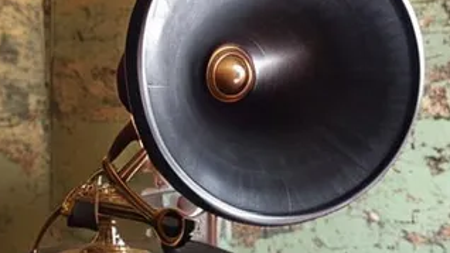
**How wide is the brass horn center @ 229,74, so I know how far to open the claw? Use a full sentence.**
The breadth of the brass horn center @ 229,74 is about 0.2 ft.

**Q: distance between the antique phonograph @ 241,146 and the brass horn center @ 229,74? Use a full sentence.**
The segment joining the antique phonograph @ 241,146 and the brass horn center @ 229,74 has a length of 0.3 ft.

